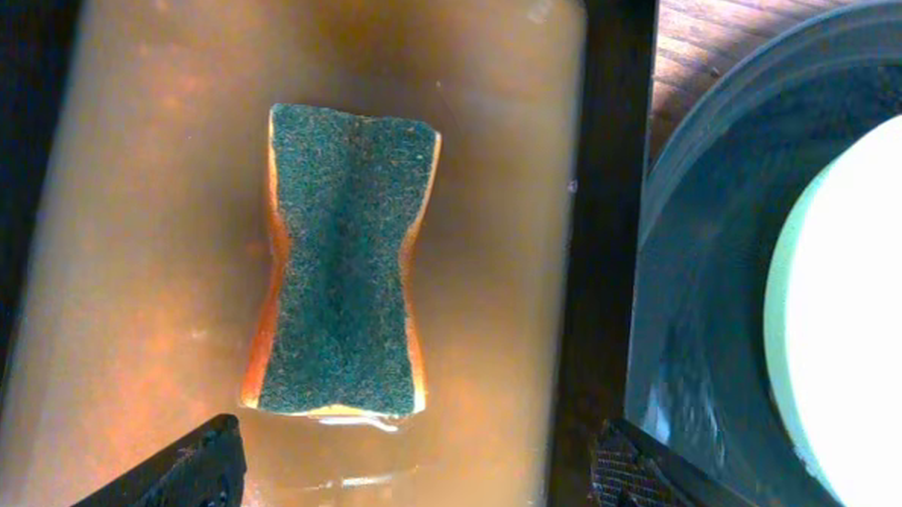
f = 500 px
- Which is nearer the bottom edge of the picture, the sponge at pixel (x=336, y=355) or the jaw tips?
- The jaw tips are closer to the bottom edge than the sponge at pixel (x=336, y=355).
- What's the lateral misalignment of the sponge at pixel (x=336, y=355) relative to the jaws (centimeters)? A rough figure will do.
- The off-center distance of the sponge at pixel (x=336, y=355) from the gripper centerline is 2 centimeters left.
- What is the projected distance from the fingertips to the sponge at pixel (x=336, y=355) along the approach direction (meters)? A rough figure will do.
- The forward distance from the fingertips along the approach axis to the sponge at pixel (x=336, y=355) is 0.04 meters.
